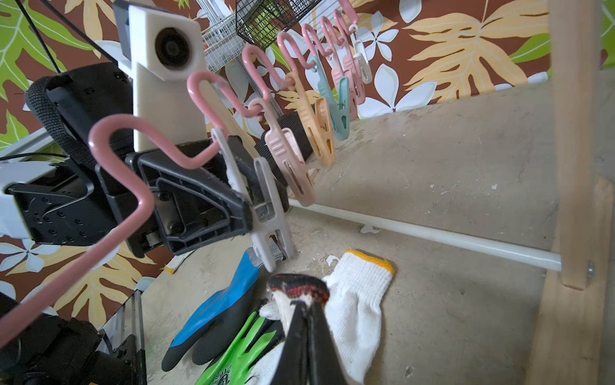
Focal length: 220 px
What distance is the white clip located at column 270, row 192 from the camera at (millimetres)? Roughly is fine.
That's 120 mm.
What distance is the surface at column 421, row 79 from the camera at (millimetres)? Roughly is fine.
492 mm.
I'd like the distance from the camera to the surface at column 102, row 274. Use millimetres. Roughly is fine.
I'd say 597 mm.
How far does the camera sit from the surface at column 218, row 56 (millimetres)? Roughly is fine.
591 mm from the camera.
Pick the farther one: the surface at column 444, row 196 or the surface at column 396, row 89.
Farther: the surface at column 396, row 89
